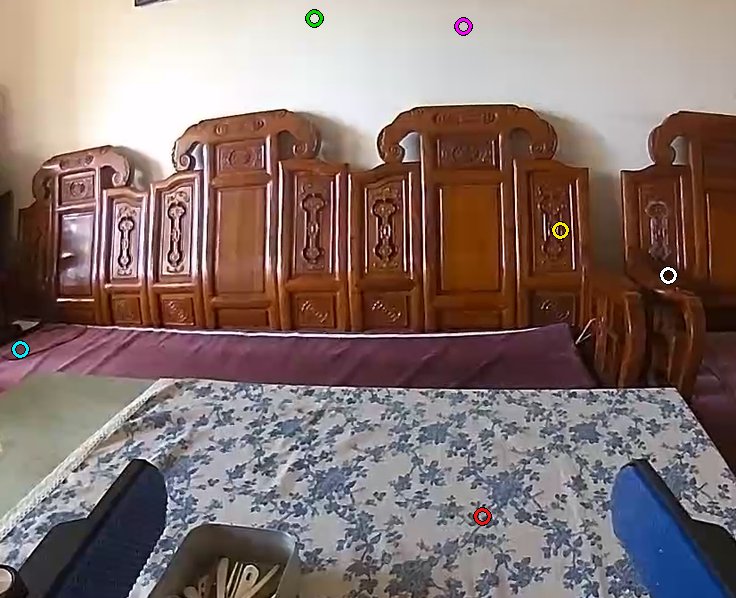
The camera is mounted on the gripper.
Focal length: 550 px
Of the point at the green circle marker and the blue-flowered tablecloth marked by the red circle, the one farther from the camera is the point at the green circle marker.
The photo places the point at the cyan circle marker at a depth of 1.61 meters.
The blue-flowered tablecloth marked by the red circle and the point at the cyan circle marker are 1.67 meters apart.
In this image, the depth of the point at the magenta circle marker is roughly 1.50 meters.
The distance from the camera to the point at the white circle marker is 1.43 meters.
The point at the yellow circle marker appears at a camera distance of 1.50 meters.
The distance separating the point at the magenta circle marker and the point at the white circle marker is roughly 0.96 meters.
